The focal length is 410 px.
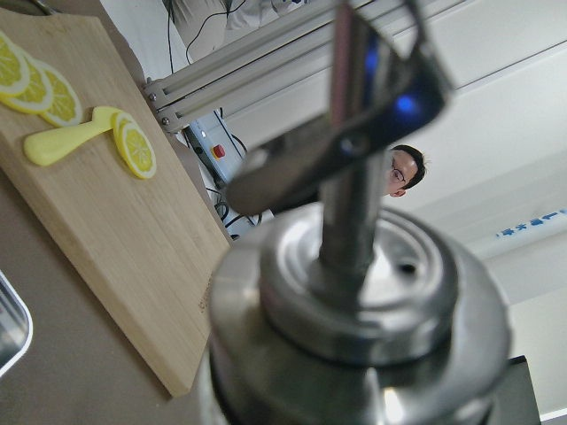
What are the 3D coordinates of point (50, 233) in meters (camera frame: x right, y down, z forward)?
(-0.165, 0.016, 0.289)

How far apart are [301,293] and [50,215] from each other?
236mm

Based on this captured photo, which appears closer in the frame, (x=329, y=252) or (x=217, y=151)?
(x=329, y=252)

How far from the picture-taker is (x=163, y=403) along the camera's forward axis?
331 millimetres

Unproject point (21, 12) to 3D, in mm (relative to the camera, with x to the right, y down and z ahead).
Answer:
(-226, -171, 351)

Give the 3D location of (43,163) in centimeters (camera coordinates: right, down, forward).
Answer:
(-16.6, -3.3, 28.2)

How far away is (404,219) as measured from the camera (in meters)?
0.15

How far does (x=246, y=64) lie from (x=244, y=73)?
0.039 feet

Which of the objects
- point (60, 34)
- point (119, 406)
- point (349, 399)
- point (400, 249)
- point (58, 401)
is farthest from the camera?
point (60, 34)

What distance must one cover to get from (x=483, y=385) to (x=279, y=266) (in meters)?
0.07

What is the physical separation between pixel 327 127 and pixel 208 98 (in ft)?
1.49

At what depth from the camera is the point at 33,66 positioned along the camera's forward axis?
30.5 cm

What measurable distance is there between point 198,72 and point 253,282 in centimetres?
43.8

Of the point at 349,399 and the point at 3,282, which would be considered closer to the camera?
the point at 349,399

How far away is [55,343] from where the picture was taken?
25.9 centimetres

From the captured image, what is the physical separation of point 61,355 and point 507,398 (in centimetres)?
78.2

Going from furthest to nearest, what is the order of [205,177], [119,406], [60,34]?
[205,177]
[60,34]
[119,406]

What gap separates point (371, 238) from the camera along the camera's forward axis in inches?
4.76

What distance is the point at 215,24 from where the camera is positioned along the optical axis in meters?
1.41

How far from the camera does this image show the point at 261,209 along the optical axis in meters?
0.12

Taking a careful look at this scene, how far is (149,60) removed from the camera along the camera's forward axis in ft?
2.90

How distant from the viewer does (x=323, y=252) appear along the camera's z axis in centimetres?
12.6

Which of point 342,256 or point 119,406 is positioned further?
point 119,406
